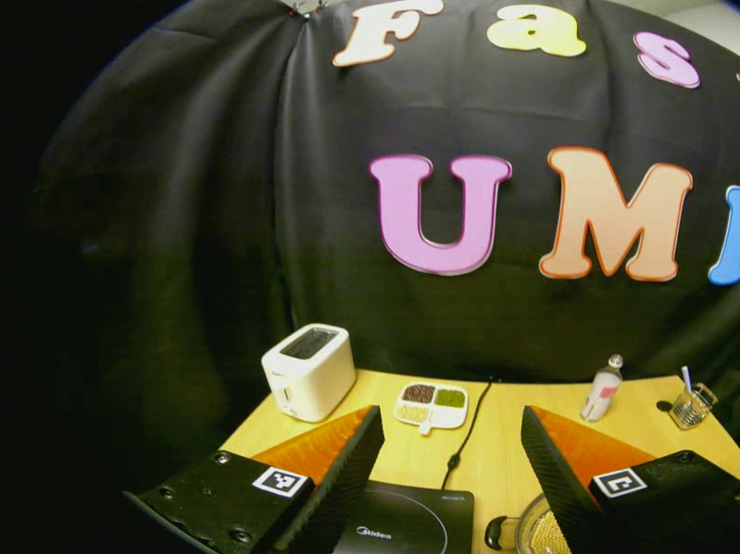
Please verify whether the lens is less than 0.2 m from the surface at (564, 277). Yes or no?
No.

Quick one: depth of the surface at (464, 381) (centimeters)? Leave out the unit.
67.8

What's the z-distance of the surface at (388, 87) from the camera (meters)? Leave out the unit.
0.577

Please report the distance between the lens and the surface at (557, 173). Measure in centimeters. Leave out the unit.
46.6

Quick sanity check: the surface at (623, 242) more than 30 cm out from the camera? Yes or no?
Yes.

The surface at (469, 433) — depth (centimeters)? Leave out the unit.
46.6

